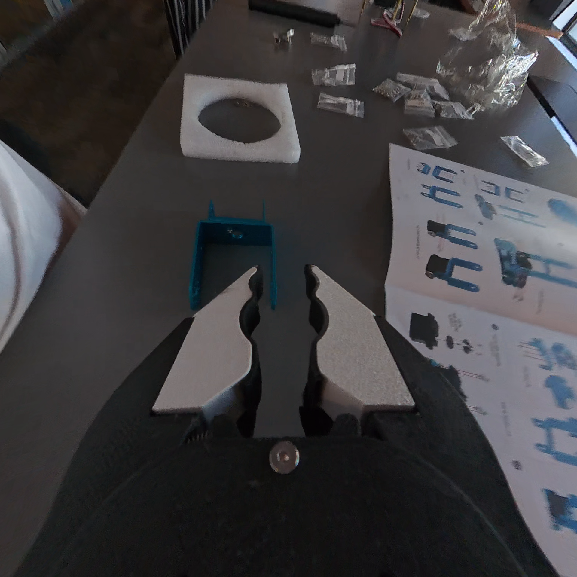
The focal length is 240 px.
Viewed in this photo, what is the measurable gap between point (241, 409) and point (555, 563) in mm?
220

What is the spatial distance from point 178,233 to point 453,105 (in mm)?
439

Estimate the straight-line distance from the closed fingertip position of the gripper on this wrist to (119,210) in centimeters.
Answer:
15.2

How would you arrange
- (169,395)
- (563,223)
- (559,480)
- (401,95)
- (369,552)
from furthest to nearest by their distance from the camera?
(401,95) → (563,223) → (559,480) → (169,395) → (369,552)

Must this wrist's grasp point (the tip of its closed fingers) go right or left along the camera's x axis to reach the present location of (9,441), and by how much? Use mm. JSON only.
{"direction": "left", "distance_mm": 143}

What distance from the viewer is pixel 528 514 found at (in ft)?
0.49

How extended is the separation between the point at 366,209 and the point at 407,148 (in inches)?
5.22

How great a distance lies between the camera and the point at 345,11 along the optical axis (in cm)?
47.0

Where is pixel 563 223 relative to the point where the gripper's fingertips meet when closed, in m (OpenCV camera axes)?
(0.314, -0.061, 0.122)

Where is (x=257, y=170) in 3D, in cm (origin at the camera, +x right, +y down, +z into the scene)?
(-3.1, -11.9, 24.3)

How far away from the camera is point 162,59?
7.454 feet

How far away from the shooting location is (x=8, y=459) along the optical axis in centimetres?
12.3

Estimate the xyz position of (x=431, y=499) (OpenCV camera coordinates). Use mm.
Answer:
(26, 39, 44)

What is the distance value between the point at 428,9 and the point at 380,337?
86.4 cm

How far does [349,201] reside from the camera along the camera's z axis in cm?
24.4

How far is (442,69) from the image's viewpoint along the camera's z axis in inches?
15.91

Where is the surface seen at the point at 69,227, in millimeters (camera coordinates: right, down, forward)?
(-171, -48, 189)

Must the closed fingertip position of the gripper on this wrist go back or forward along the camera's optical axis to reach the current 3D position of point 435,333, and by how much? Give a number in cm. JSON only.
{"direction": "forward", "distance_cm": 3.9}

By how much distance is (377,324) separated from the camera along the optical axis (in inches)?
3.56

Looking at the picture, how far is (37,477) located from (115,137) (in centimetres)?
229.9

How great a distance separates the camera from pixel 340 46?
39.7 centimetres

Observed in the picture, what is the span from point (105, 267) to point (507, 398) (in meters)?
0.31

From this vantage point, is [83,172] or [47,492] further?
[83,172]

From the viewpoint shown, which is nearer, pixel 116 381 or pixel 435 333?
pixel 116 381

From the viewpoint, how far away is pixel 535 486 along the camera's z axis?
0.16 metres

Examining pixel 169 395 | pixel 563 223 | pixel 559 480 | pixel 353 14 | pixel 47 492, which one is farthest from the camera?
pixel 353 14

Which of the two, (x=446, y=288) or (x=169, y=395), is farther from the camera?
(x=446, y=288)
